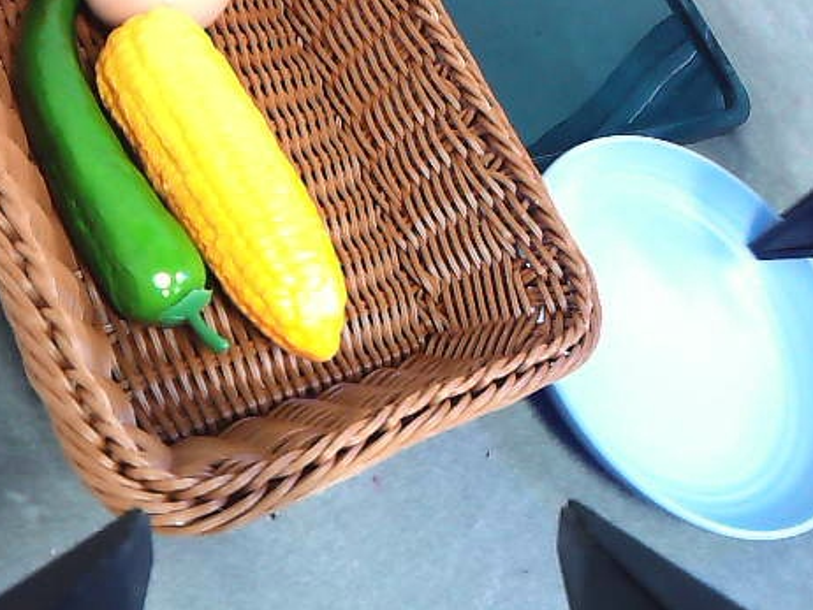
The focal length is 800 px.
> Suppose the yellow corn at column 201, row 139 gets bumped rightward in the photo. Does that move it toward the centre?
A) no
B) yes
B)
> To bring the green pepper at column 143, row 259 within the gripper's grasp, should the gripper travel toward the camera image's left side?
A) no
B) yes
B)
